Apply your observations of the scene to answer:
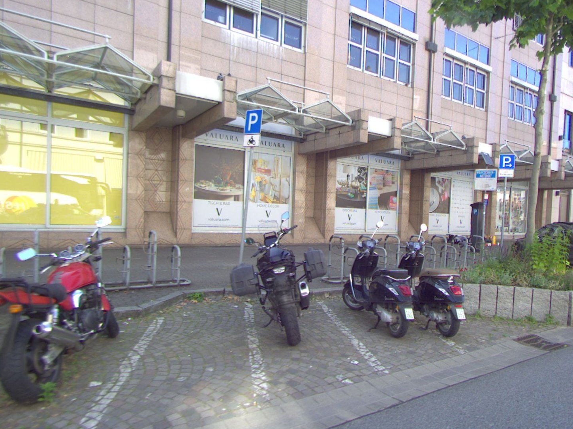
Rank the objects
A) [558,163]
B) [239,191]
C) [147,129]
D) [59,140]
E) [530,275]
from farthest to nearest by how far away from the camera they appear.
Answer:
[558,163] > [239,191] > [147,129] > [59,140] > [530,275]

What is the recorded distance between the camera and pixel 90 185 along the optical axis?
1124cm

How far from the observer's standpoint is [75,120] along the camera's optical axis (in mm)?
10461

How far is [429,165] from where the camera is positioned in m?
16.9

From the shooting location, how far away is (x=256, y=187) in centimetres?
1318

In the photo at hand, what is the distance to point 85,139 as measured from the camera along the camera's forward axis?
1115 centimetres

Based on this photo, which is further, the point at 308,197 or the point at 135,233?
the point at 308,197

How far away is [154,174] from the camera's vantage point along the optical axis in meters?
12.1

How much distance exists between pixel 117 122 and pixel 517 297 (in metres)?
10.9

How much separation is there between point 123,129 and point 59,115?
161 centimetres

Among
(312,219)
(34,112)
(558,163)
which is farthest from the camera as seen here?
(558,163)

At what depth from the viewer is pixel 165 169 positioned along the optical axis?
40.0ft

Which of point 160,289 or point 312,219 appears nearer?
point 160,289

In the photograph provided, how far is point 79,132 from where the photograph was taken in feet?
36.3

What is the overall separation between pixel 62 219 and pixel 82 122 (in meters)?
2.58

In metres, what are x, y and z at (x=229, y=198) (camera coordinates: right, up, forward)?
(-1.84, 0.50, 12.73)

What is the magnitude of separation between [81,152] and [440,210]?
14.9m

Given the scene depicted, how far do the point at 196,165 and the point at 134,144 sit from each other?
74.6 inches

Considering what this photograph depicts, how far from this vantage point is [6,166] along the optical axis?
1027cm

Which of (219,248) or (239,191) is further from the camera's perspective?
(239,191)

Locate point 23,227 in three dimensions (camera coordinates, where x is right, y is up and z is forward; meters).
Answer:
(-6.43, -0.31, 9.95)

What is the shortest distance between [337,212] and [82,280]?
11.7 metres

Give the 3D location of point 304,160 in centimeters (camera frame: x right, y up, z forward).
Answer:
(68, 196, 1462)
